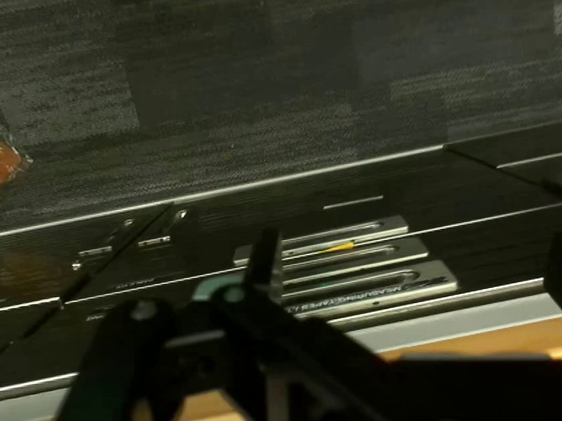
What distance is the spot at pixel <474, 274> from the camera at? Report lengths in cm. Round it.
The spot at pixel <474, 274> appears at a camera distance of 41 cm.
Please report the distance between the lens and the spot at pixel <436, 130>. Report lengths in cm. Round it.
The spot at pixel <436, 130> is at a depth of 117 cm.
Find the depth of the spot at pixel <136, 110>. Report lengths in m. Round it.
The spot at pixel <136, 110> appears at a camera distance of 1.20 m.
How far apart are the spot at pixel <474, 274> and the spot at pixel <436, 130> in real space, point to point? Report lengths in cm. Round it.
The direct distance between the spot at pixel <474, 274> and the spot at pixel <436, 130> works out to 83 cm.
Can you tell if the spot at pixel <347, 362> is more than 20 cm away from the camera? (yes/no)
No
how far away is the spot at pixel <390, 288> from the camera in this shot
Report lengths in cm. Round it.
The z-distance from the camera to the spot at pixel <390, 288> is 43 cm.
